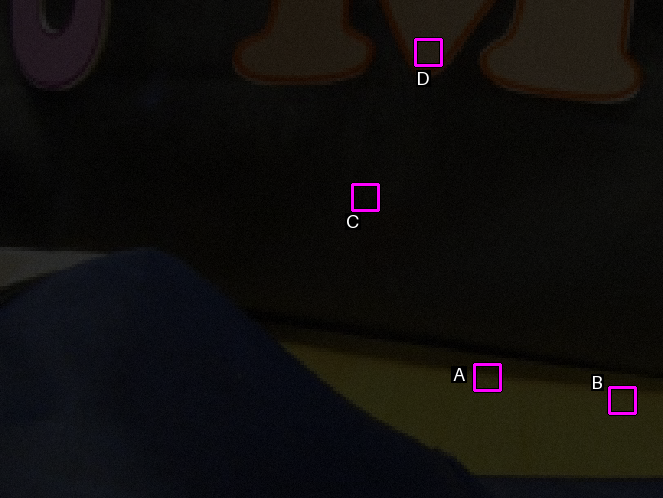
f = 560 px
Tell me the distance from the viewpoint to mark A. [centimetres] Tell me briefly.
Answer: Approximately 56.2cm.
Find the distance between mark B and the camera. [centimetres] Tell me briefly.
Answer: Somewhere near 51.6cm.
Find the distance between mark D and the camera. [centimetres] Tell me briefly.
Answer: Roughly 45.7cm.
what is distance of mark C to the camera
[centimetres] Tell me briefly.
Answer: The depth is 53.2cm.
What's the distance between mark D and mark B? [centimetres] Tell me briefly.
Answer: The distance is about 45.8cm.
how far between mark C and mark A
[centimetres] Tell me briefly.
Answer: Looks like 25.7cm.
